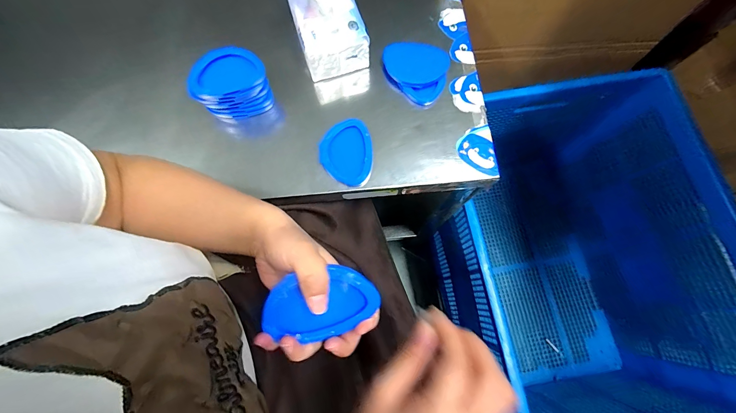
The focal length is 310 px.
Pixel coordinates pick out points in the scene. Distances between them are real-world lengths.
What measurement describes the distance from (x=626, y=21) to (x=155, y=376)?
948 millimetres

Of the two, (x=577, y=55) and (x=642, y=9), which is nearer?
(x=642, y=9)

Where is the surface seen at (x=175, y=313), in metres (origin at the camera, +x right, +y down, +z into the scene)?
(-0.126, 0.070, 0.204)

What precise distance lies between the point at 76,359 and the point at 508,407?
25.9cm

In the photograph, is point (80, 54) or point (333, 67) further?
point (80, 54)

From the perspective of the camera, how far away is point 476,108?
0.458 m

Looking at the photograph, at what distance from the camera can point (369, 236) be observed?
53.6cm

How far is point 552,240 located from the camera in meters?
1.148

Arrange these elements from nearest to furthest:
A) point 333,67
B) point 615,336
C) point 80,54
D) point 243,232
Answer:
1. point 243,232
2. point 333,67
3. point 615,336
4. point 80,54

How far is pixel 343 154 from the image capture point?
43.7 cm

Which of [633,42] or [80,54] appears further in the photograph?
[80,54]

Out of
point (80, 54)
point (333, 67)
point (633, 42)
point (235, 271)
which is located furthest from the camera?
point (80, 54)

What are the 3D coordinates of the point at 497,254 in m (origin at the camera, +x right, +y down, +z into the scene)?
(0.449, 0.166, 1.084)

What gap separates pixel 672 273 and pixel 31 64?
257.7 cm

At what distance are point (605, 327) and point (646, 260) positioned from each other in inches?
9.50

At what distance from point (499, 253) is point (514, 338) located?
0.284 metres

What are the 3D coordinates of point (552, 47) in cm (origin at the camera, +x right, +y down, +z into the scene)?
(41.7, -36.0, 70.5)

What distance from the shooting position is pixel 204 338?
215 millimetres

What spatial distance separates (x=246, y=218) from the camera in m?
0.293

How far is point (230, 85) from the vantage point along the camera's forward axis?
41.1 cm

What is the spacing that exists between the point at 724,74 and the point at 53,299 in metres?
1.198

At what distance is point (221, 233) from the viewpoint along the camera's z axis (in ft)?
0.984

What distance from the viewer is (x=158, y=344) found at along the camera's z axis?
0.189 metres
